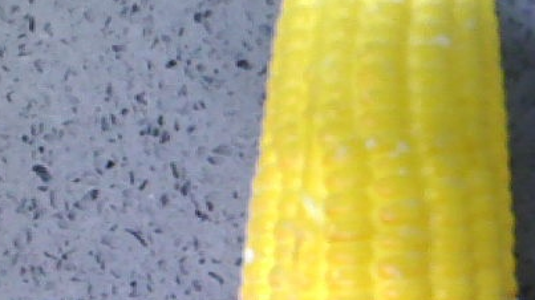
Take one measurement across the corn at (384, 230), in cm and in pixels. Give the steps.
Real size ~ 4.4 cm
Edge pixels: (247, 232), (511, 229)
Apparent size = sqrt((511 - 247)**2 + (232 - 229)**2) = 264 px
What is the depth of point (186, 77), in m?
0.144
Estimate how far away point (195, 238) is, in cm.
14.1
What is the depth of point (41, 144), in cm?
14.2
